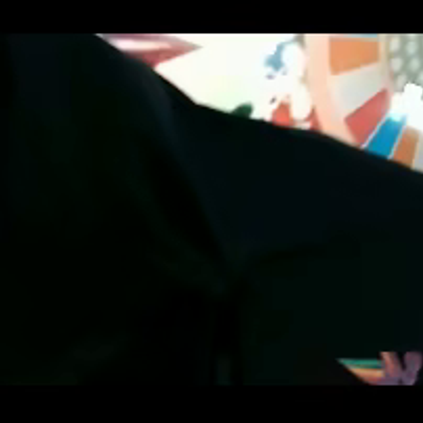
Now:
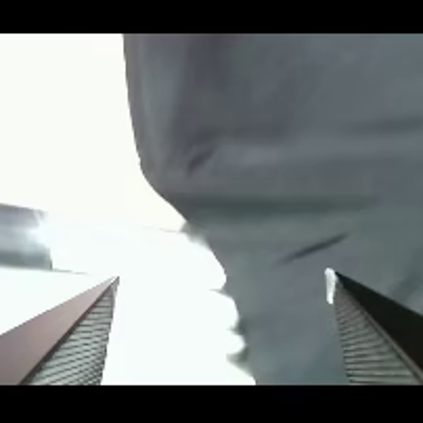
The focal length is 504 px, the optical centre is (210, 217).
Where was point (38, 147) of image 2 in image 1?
out of view
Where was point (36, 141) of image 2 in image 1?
out of view
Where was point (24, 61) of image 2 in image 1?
out of view
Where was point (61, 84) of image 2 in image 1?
out of view
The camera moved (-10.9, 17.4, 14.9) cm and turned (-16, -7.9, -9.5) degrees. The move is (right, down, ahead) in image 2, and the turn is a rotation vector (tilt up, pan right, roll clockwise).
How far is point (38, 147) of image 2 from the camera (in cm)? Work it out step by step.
Same point in image 1: out of view, so can't triangulate
Depth by eye: about 19.4 cm
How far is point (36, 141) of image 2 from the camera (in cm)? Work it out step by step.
Same point in image 1: out of view, so can't triangulate
Depth by eye: about 19.2 cm
